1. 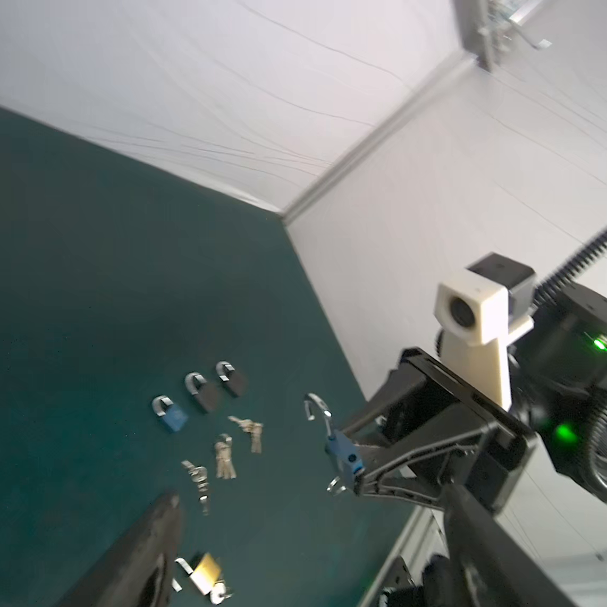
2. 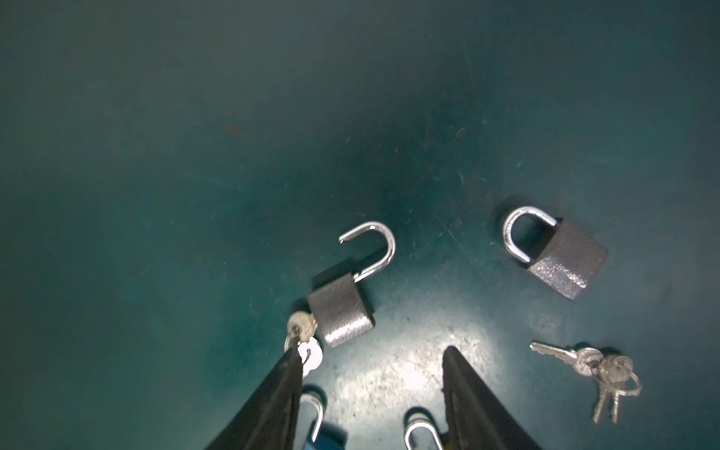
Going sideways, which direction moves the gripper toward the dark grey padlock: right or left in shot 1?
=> left
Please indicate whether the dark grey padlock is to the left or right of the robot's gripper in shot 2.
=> right
